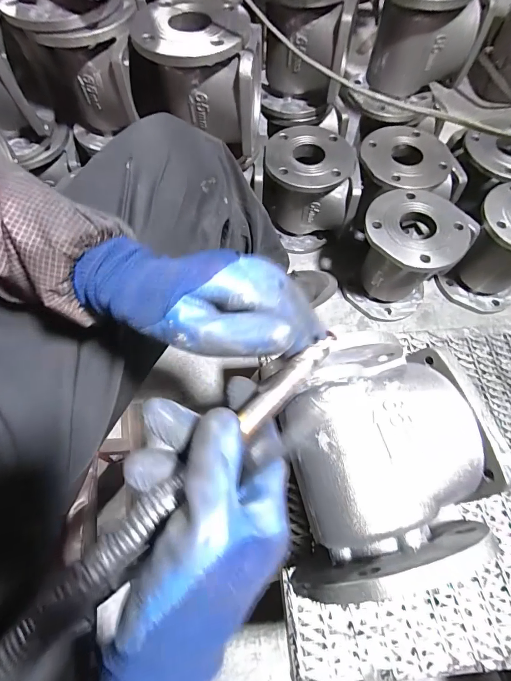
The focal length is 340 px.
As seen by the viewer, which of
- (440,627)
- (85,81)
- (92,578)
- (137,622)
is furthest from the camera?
(85,81)

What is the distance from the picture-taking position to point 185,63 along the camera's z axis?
1.602 ft

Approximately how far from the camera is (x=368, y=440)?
0.972 ft

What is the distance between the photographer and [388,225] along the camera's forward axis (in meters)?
0.606

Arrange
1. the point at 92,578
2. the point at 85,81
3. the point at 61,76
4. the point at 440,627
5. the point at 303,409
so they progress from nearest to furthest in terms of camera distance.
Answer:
the point at 92,578, the point at 303,409, the point at 440,627, the point at 85,81, the point at 61,76

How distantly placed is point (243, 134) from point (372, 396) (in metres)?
0.504

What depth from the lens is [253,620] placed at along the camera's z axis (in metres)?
0.532

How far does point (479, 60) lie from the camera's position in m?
0.942

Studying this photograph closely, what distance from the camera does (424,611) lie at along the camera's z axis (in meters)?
0.370

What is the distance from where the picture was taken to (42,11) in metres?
0.489

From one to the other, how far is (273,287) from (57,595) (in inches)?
8.09

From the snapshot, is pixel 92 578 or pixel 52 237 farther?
pixel 52 237

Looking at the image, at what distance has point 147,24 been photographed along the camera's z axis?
506 millimetres

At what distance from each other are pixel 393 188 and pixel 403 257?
170mm

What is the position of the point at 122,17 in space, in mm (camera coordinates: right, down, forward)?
(-200, -488, 513)

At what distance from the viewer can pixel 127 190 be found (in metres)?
0.307

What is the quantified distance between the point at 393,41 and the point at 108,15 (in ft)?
1.588

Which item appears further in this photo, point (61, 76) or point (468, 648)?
point (61, 76)

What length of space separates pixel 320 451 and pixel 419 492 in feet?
0.286

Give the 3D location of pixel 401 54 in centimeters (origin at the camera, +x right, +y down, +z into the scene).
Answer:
(26.7, -52.3, 61.9)

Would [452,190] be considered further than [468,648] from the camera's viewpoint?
Yes

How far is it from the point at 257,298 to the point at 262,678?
1.963ft

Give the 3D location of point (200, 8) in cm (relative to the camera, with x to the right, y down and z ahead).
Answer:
(-8.5, -51.6, 52.7)
